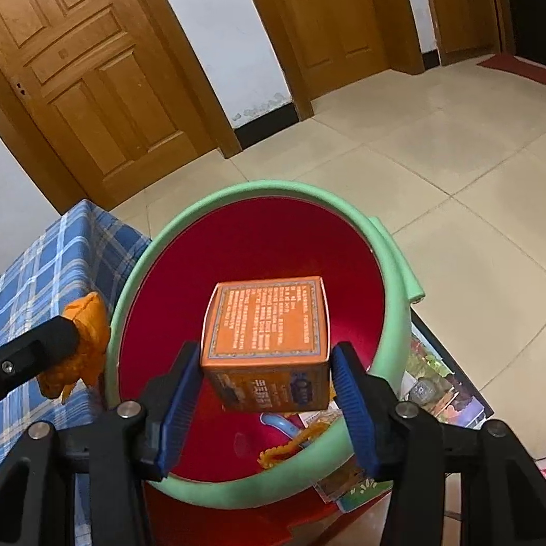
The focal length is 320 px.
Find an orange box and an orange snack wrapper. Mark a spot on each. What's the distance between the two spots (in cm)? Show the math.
Orange box: at (266, 330), depth ≈ 11.7 cm
Orange snack wrapper: at (89, 316), depth ≈ 13.9 cm
Difference across the image ≈ 8.6 cm
Depth difference = 13.9 − 11.7 = 2.2 cm
Distance = √(difference across the image² + depth difference²) = √(8.6² + 2.2²) = 8.9 cm
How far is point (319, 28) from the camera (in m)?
1.470
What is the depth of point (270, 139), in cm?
155.8
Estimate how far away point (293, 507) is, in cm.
30.3
